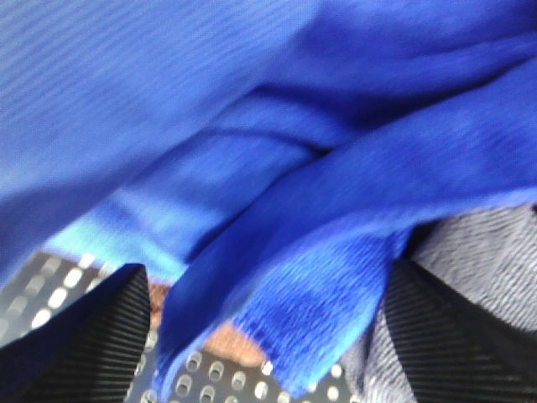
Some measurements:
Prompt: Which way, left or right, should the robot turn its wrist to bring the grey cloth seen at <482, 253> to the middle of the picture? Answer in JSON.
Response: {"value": "right"}

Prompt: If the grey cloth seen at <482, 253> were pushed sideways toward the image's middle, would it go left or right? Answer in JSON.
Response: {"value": "left"}

